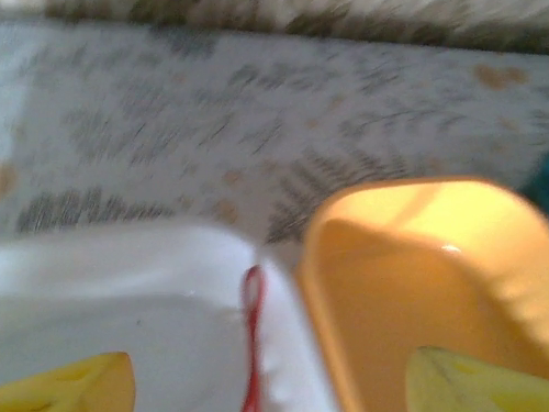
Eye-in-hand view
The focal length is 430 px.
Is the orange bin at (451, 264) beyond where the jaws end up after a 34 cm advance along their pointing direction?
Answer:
No
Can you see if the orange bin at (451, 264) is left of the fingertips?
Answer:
No
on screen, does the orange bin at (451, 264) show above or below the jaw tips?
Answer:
Above
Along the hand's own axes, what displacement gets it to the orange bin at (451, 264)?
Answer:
Right by 12.9 cm, down by 8.7 cm, forward by 18.1 cm
